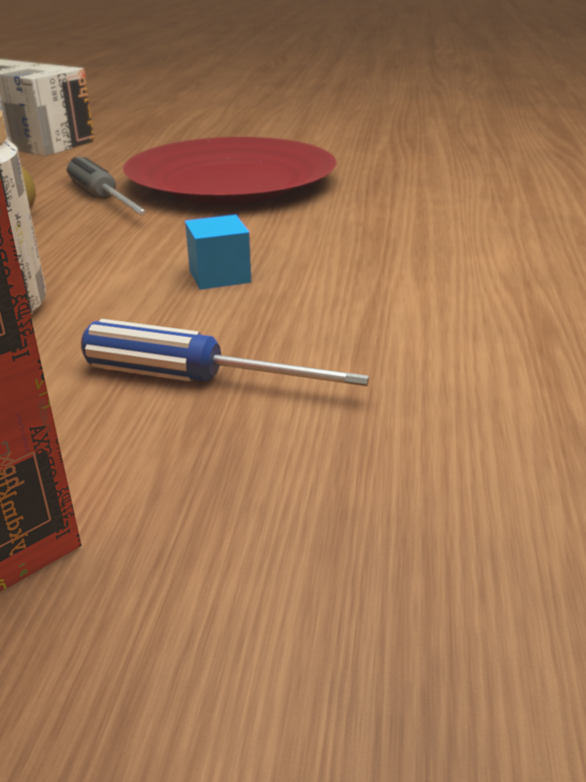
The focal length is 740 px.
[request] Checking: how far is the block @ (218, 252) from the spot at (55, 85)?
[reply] About 372 millimetres.
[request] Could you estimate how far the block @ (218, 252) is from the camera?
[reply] The depth is 427 millimetres.
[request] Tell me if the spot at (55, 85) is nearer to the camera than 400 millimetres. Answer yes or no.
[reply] No
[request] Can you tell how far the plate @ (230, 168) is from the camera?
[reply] 642 millimetres.
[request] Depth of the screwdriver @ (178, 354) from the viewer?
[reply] Around 335 millimetres.
